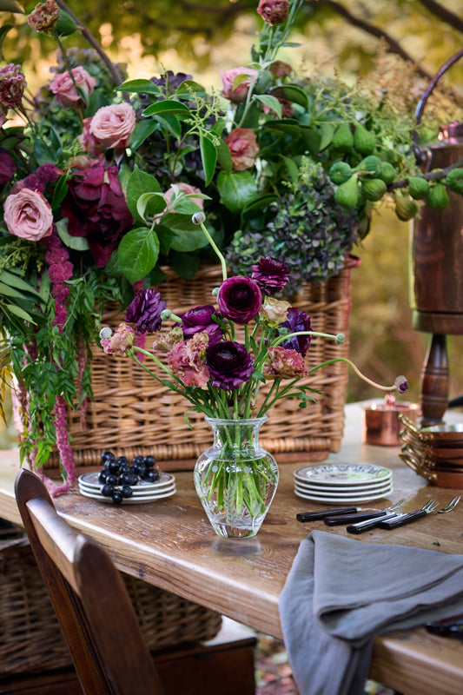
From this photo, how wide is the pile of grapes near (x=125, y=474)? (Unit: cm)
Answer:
10.3cm
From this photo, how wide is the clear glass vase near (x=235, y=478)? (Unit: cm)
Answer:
12.9cm
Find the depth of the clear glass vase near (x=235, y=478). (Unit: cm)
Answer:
174.0cm
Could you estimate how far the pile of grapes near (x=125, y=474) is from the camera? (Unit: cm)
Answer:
196.2cm
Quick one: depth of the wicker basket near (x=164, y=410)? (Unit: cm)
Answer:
217.9cm
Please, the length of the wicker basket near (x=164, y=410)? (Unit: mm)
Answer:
605mm
